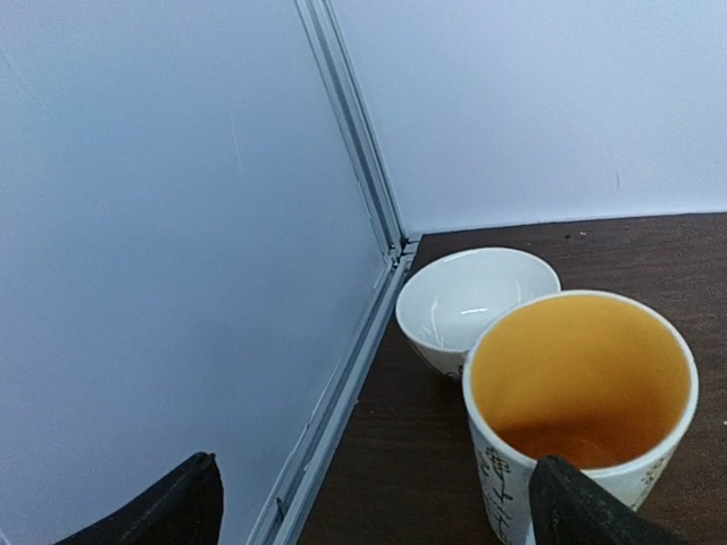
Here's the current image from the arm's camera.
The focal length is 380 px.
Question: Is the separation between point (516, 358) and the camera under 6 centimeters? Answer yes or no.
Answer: No

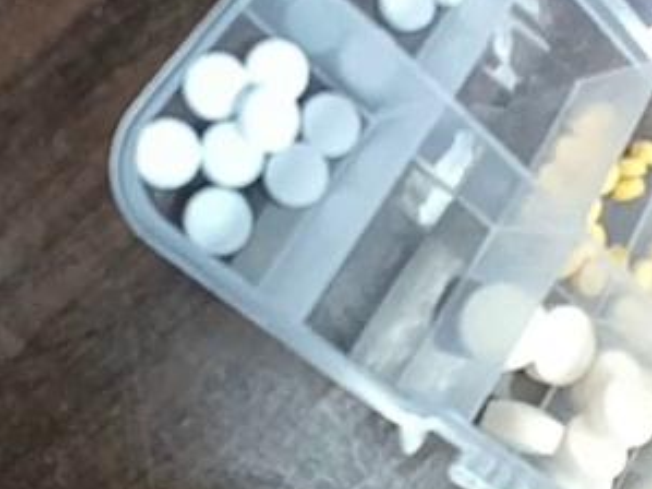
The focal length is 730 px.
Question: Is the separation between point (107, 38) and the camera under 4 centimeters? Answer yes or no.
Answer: No

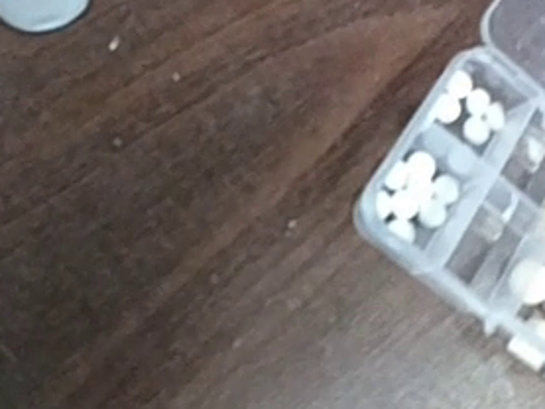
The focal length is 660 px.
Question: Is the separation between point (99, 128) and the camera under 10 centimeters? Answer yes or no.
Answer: No

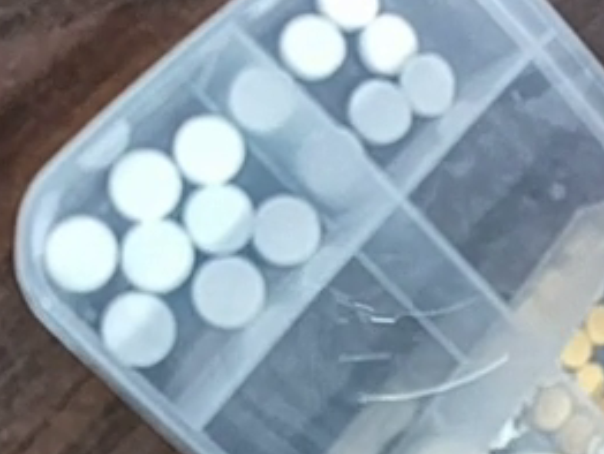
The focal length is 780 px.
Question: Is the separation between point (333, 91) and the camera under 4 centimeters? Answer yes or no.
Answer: No

